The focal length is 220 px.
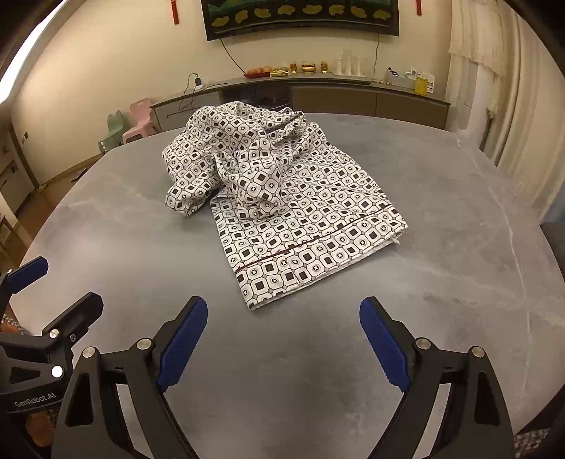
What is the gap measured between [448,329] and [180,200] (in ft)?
1.071

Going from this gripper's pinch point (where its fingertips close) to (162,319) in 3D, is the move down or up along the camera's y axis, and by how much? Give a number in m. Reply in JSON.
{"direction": "down", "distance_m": 0.042}

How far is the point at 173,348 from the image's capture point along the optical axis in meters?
0.073

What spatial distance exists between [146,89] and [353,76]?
1.870 metres

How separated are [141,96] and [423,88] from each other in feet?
8.143

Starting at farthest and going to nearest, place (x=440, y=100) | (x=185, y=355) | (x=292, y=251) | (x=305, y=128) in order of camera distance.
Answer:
(x=440, y=100)
(x=305, y=128)
(x=292, y=251)
(x=185, y=355)

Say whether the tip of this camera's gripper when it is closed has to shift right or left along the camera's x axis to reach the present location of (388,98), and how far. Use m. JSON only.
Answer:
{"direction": "right", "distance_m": 0.700}

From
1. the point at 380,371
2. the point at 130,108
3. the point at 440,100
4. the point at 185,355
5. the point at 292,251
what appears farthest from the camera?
the point at 130,108

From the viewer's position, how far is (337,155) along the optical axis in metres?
0.304

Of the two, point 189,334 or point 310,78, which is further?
point 310,78

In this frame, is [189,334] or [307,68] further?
[307,68]

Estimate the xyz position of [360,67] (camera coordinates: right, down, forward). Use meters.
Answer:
(0.535, -1.216, 1.111)

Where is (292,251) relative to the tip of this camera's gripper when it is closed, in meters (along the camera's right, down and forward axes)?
(0.008, -0.026, 0.081)

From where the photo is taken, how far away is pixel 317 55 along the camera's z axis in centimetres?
119.3

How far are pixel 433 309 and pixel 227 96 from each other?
5.690ft

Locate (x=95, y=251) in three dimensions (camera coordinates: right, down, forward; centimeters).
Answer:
(-30.1, 1.7, 25.3)

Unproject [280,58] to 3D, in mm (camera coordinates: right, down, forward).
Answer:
(-29, -1405, 1247)

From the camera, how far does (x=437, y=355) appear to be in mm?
63

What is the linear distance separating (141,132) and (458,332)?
2365 millimetres

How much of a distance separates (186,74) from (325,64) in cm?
117.3

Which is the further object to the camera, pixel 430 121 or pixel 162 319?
pixel 430 121

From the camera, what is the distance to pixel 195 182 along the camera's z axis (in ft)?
0.841

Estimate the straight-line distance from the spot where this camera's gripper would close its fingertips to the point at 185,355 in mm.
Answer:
67

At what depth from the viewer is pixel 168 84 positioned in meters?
1.408

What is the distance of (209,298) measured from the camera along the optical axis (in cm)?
19.7

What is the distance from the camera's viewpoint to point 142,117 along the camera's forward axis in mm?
1638

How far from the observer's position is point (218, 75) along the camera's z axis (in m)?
1.379
